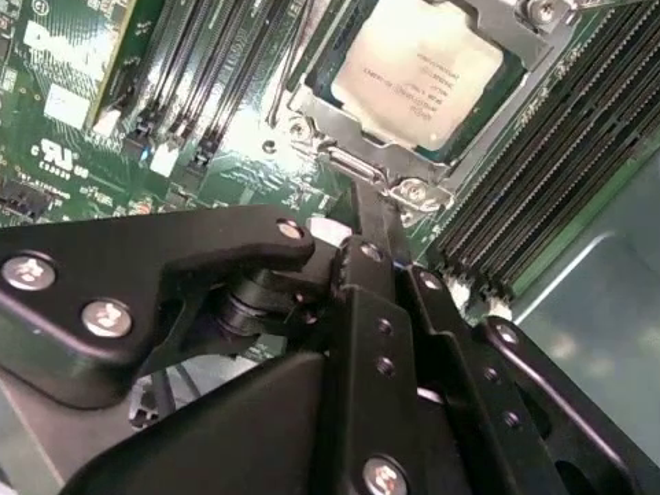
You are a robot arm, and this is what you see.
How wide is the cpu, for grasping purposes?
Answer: 43 mm
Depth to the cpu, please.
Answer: 169 mm
